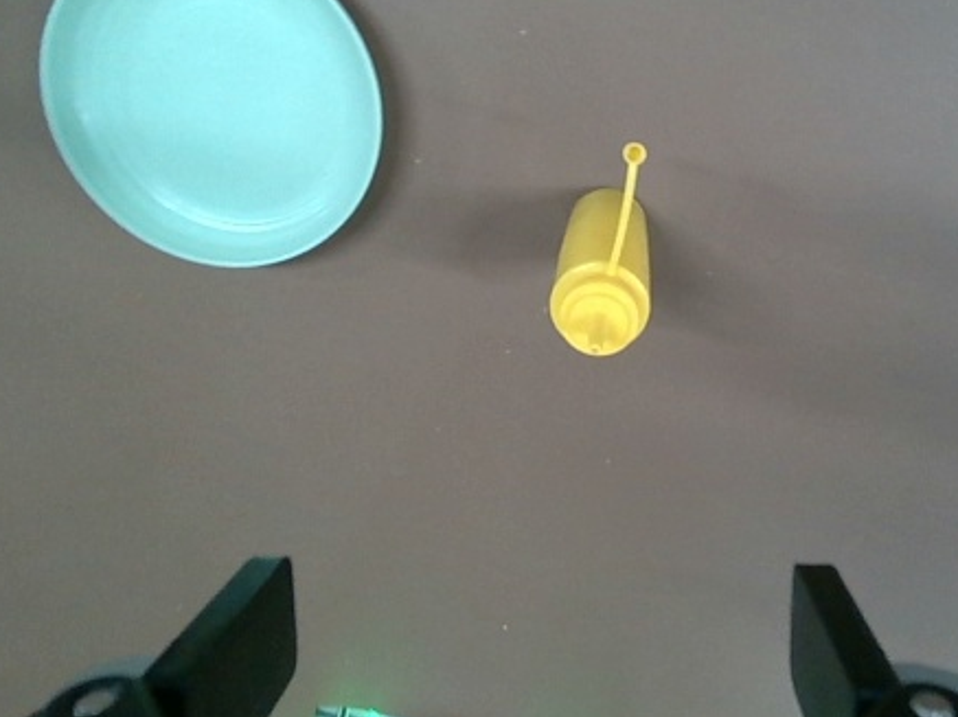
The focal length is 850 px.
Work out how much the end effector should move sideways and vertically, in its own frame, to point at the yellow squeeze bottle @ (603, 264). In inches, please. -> Shift 0.5in right and 1.4in up.
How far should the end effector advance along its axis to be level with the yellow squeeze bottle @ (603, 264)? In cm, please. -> About 24.3cm.
